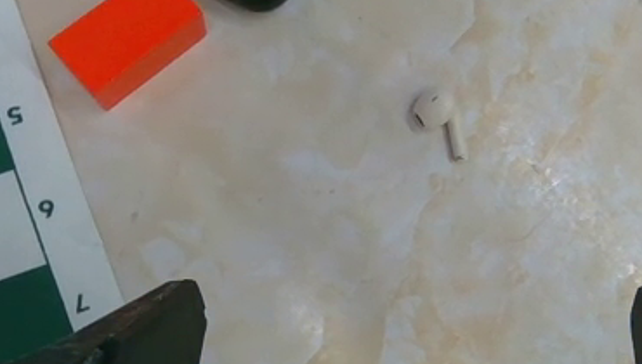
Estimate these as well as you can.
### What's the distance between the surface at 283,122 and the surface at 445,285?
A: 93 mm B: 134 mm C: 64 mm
A

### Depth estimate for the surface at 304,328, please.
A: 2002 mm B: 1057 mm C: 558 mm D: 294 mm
D

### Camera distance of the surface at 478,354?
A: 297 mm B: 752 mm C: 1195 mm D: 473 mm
A

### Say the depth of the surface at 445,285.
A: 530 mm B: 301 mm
B

